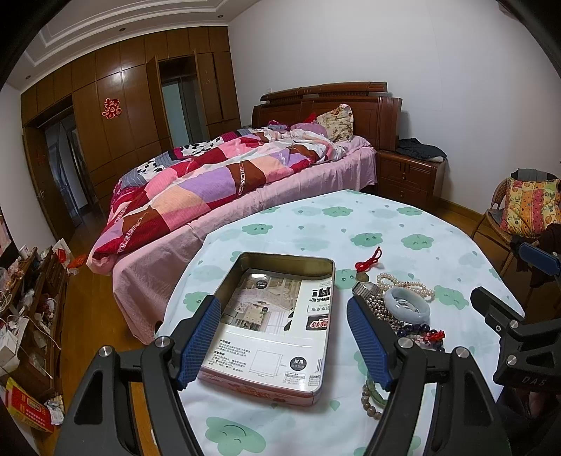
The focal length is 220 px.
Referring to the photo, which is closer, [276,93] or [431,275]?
[431,275]

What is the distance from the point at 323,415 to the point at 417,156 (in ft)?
5.706

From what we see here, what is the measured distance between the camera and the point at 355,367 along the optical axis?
0.210m

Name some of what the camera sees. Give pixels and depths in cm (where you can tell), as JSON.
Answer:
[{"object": "cluttered shelf", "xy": [31, 298]}, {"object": "open pink tin box", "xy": [313, 394], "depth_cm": 15.5}, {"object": "pale jade bangle", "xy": [406, 306]}, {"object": "red knotted cord", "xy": [368, 261]}]

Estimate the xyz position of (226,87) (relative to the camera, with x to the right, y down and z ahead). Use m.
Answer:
(-0.938, -2.552, 2.825)

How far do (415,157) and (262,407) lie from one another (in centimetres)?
176.8

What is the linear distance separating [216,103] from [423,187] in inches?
124.03

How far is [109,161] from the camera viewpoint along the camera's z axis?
215.4cm

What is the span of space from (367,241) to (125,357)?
41.1 cm

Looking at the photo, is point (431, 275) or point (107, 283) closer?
point (431, 275)

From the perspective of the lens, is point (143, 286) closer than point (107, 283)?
Yes

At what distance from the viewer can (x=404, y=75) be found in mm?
1217

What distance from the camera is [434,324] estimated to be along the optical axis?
227mm

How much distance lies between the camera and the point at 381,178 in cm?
159.1

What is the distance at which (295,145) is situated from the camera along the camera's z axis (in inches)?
54.82

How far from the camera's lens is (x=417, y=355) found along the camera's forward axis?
0.061 metres

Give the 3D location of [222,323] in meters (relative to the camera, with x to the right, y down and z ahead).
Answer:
(-0.084, 0.113, 0.277)

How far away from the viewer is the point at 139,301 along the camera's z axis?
29.05 inches
